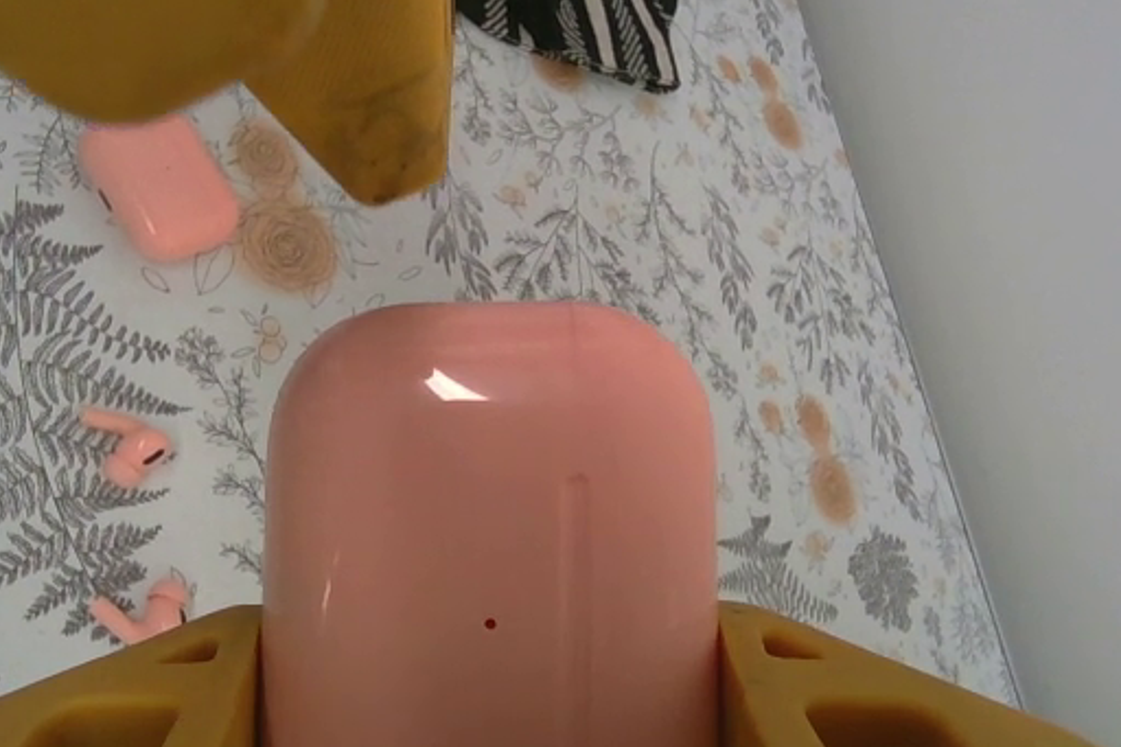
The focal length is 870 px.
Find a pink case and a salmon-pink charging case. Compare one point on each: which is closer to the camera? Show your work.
Pink case: pixel (158, 178), depth: about 31.5 cm
Salmon-pink charging case: pixel (489, 544), depth: about 7.6 cm
Comparison: 7.6 < 31.5
Closer: salmon-pink charging case
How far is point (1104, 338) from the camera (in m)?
0.556
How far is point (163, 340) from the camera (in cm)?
31.7
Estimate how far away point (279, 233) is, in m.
0.359
